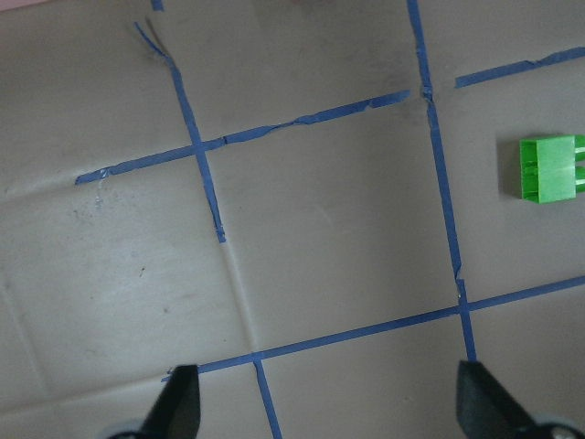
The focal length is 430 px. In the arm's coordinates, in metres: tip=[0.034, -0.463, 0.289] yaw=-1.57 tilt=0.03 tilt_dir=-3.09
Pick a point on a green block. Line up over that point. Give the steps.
Green block: pixel (551, 176)
Spot straight below the gripper: (305, 235)
Offset right in the image ≈ 0.239 m
Offset up in the image ≈ 0.059 m
Image right, in the arm's axes = (cos(yaw), sin(yaw)) = (cos(-1.57), sin(-1.57)) = (0.001, -1.000)
Image up, in the arm's axes = (-sin(yaw), cos(yaw)) = (1.000, 0.001)
Move = offset right · image right + offset up · image up = 0.239 · (0.001, -1.000) + 0.059 · (1.000, 0.001) = (0.059, -0.239) m
Goal = tip + move = (0.034, -0.463) + (0.059, -0.239) = (0.093, -0.702) m
Length of the move = √(0.059² + (-0.239)²) = 0.246 m
Lined up to begin with (within 0.02 m)? 0.246 ≥ 0.02, so no
